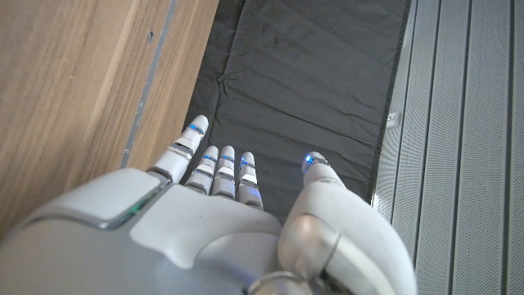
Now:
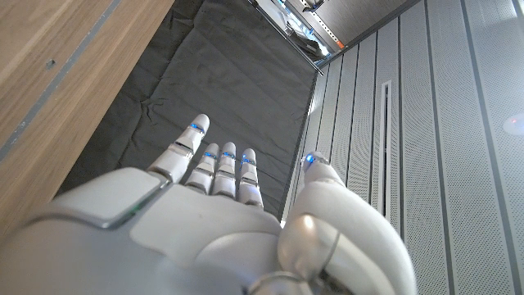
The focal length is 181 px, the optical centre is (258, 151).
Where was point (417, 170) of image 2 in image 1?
out of view
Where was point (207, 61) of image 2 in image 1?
[271, 19]
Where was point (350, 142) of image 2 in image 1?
[466, 83]
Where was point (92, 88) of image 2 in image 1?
[181, 67]
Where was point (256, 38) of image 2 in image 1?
out of view
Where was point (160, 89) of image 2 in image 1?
[231, 63]
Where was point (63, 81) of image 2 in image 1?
[161, 57]
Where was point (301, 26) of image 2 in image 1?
out of view
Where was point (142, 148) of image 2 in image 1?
[225, 125]
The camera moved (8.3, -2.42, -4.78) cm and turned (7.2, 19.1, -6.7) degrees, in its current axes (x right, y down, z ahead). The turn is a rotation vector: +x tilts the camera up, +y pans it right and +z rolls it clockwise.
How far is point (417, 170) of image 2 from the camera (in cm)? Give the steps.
In image 1: out of view, so can't triangulate
Estimated depth: about 120.9 cm
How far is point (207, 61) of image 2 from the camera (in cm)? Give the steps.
In image 1: (271, 19)
Lens distortion: small, but non-square pixels can throw off triangulation
Estimated depth: about 80.3 cm
